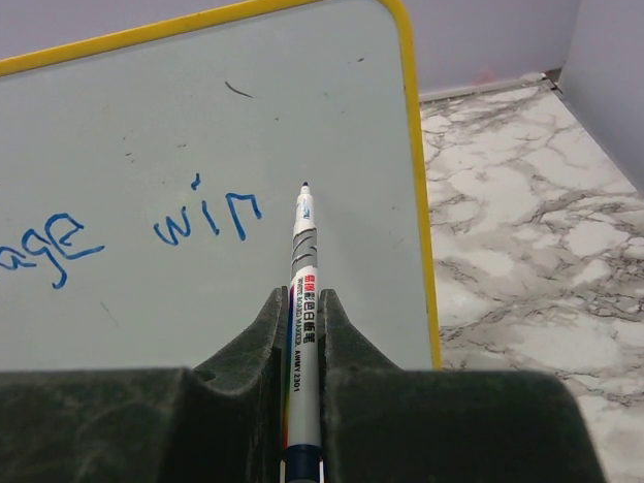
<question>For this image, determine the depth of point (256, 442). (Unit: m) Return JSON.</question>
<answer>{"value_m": 0.067}</answer>
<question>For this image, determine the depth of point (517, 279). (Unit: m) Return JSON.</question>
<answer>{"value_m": 0.374}</answer>
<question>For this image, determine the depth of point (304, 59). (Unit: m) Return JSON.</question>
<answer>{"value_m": 0.177}</answer>
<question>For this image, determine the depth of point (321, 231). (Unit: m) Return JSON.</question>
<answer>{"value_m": 0.214}</answer>
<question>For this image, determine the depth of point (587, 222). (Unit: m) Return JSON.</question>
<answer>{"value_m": 0.401}</answer>
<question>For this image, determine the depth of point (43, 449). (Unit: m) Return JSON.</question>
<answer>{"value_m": 0.031}</answer>
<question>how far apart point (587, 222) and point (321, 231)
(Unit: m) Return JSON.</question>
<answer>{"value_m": 0.327}</answer>
